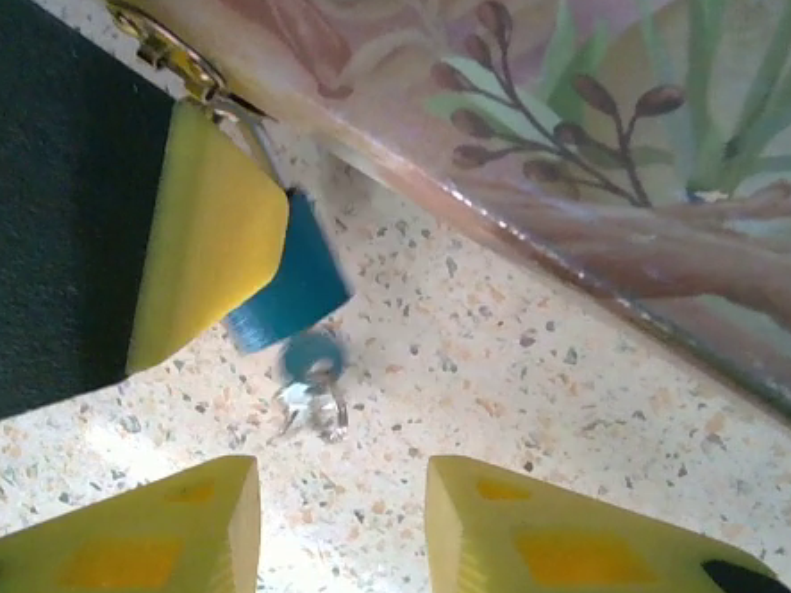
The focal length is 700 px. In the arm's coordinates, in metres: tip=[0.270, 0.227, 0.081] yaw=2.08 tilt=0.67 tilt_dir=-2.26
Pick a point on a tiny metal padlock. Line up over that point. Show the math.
Tiny metal padlock: at (172, 50)
Where the gripper would land: (427, 428)
Offset right in the picture ≈ -0.022 m
Offset up in the picture ≈ 0.061 m
Picture right, in the arm's axes = (cos(yaw), sin(yaw)) = (cos(2.08), sin(2.08)) = (-0.487, 0.873)
Picture up, in the arm's axes = (-sin(yaw), cos(yaw)) = (-0.873, -0.487)
Move = offset right * picture right + offset up * picture up = -0.022 * (-0.487, 0.873) + 0.061 * (-0.873, -0.487) = (-0.043, -0.049) m
Goal = tip + move = (0.270, 0.227) + (-0.043, -0.049) = (0.227, 0.178) m
Length of the move = sqrt((-0.043)^2 + (-0.049)^2) = 0.065 m
Lined up before the move (within 0.02 m)? 0.065 >= 0.02, so no
